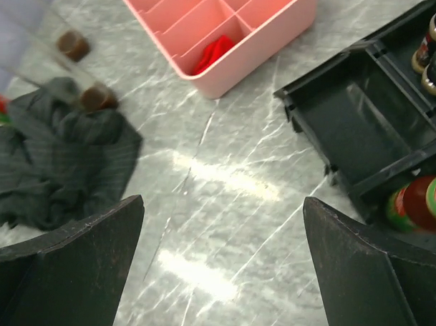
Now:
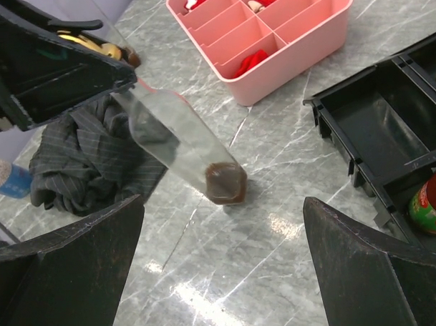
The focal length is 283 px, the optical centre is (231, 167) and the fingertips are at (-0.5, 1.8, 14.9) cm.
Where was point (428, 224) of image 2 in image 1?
[405, 232]
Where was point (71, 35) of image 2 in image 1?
out of view
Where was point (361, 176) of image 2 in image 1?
[337, 183]
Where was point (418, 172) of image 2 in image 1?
[394, 178]
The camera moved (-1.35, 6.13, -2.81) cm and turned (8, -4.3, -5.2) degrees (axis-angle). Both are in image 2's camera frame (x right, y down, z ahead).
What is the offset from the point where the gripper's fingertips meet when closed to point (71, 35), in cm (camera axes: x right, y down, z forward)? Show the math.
Same point in image 1: out of view, so can't triangulate
Depth by eye ~ 21.1 cm
Right of the camera ~ -12.1 cm
Down from the camera ~ -10.1 cm
Offset = (right, down, depth) - fingertips = (-12.1, -10.1, 21.1) - (-0.5, 1.8, 14.9) = (-11.6, -11.9, 6.2) cm
Between the fingers? no
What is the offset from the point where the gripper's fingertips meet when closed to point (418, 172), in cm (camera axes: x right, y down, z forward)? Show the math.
Same point in image 1: (394, 178)
Lens distortion: small
Without the rotation = (394, 178) rotated by (-8, 4.3, 5.2) degrees = (424, 236)
Parallax in y = 236 - 172 = 64 px
Pixels from centre = 236 - 167 = 69 px
Depth = (focal length * move down - pixels from centre * move ahead) / parallax = (283 * 6.13 - 69 * (-2.81)) / 64 = (1734.79 - (-193.89)) / 64 = 1928.68 / 64 = 30.1 cm
Right of the camera ~ 20.2 cm
Down from the camera ~ 0.5 cm
Offset = (right, down, depth) - fingertips = (20.2, 0.5, 30.1) - (-0.5, 1.8, 14.9) = (20.7, -1.3, 15.2) cm
Between the fingers? no
